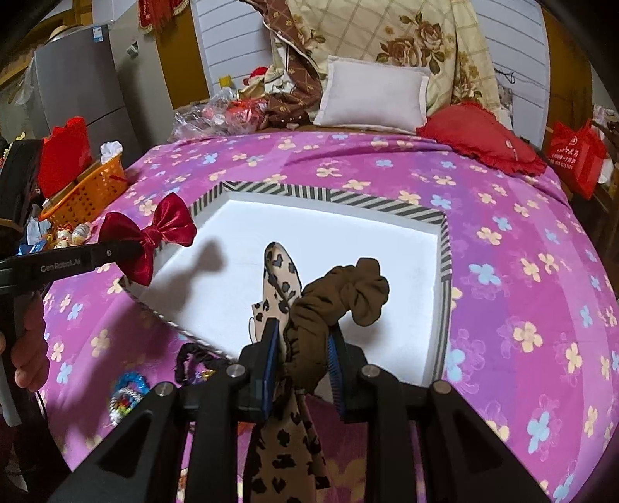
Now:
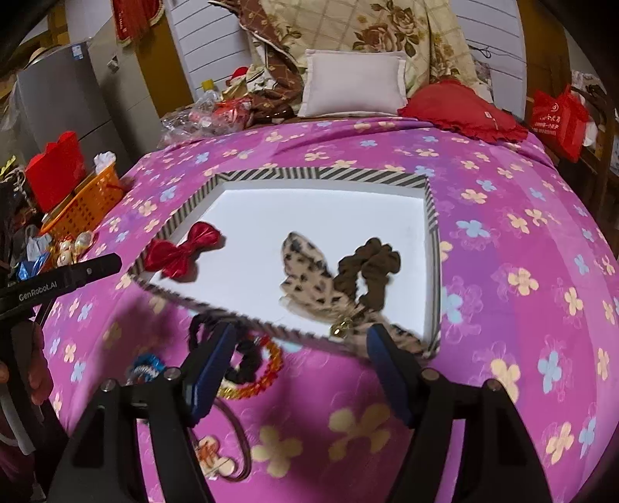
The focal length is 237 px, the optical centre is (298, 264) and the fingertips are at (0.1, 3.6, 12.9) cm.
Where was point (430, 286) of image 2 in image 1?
[435, 340]
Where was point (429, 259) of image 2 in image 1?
[437, 309]
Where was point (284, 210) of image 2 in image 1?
[289, 232]
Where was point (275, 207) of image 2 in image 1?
[279, 227]
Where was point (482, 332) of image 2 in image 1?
[479, 391]
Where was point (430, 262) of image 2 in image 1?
[438, 312]
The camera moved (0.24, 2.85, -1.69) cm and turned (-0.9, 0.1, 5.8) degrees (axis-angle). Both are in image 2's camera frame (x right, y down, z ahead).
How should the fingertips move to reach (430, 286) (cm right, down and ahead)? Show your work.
In image 1: (435, 340)
Lens distortion: too large to triangulate
Depth ≈ 17.8 cm
Right of the camera ≈ 11.2 cm
Down from the camera ≈ 1.8 cm
From the fingertips = (right, down, depth) - fingertips = (11.2, 1.8, 17.8) - (0.1, 3.6, 12.9) = (11.1, -1.8, 4.9) cm
Between the fingers? no
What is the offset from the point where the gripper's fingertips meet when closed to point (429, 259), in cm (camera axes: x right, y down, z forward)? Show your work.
In image 1: (437, 309)
Lens distortion: too large to triangulate
Depth ≈ 19.6 cm
Right of the camera ≈ 12.1 cm
Down from the camera ≈ -0.5 cm
From the fingertips = (right, down, depth) - fingertips = (12.1, -0.5, 19.6) - (0.1, 3.6, 12.9) = (12.0, -4.1, 6.7) cm
Between the fingers? no
